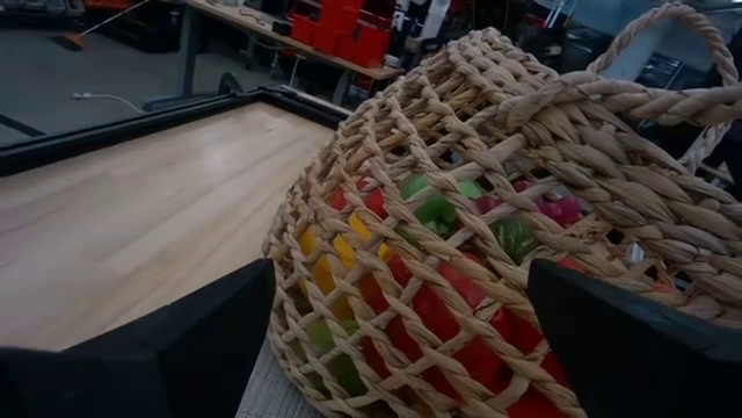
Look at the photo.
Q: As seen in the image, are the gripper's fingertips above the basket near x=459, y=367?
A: yes
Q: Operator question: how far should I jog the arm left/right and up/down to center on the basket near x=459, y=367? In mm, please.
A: right 24 millimetres, down 55 millimetres
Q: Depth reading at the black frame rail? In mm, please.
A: 344 millimetres
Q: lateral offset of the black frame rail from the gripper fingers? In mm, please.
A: left 332 millimetres
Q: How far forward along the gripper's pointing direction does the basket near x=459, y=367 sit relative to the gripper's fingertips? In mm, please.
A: 24 millimetres
